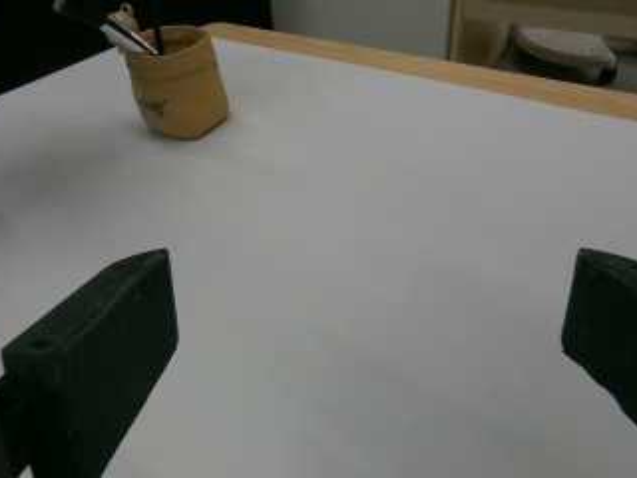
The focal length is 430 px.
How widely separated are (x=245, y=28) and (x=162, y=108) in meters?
0.356

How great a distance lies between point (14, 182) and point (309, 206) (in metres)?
0.263

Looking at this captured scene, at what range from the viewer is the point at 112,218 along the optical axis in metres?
0.325

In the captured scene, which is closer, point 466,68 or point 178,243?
point 178,243

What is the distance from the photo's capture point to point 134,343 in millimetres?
75

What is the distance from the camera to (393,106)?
402 millimetres

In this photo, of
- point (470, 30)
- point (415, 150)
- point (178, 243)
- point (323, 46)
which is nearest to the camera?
point (178, 243)

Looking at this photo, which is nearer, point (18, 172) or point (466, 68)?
point (18, 172)

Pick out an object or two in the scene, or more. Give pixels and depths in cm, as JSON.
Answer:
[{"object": "cup", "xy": [180, 84], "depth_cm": 36.2}]

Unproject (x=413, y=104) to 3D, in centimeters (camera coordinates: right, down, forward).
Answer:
(8.9, -12.6, 40.2)

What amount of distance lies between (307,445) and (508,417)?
9.0 cm

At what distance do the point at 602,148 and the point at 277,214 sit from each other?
251 millimetres

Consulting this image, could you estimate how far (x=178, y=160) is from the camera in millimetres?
374

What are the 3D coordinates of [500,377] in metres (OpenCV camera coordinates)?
(0.087, 0.066, 0.203)

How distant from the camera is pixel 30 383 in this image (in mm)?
58

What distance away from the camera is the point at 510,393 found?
197 mm

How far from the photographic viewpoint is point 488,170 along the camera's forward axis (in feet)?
1.044

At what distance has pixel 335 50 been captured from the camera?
566mm
